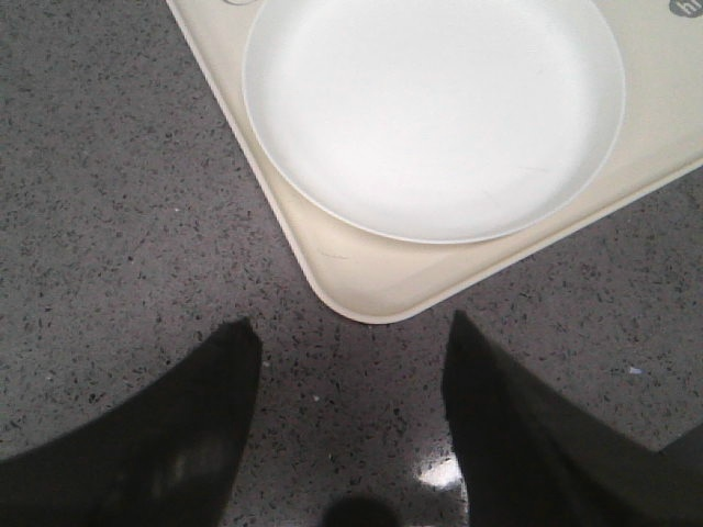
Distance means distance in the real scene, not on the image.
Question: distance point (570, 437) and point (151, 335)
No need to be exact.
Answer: 202mm

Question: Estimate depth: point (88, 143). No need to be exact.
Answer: 273mm

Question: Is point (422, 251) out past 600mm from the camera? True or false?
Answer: False

